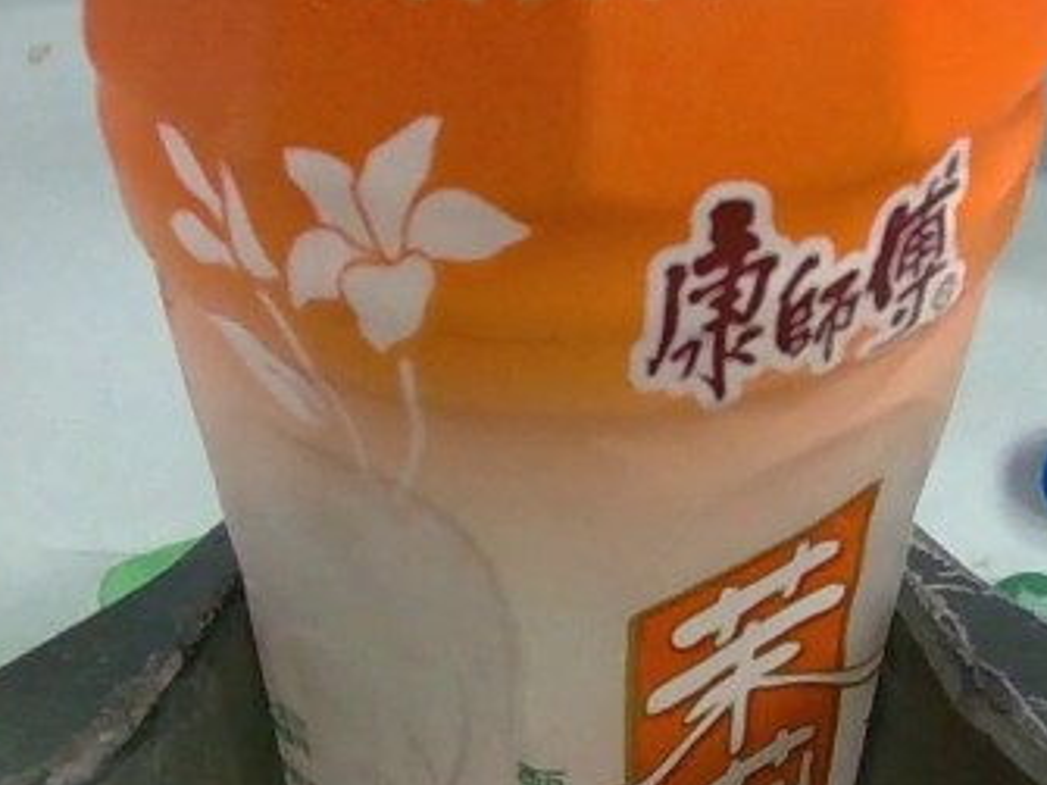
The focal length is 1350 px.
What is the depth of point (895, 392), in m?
0.08
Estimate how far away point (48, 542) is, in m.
0.40
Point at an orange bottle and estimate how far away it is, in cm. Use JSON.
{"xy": [570, 60], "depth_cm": 6.3}
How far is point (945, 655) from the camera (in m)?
0.10
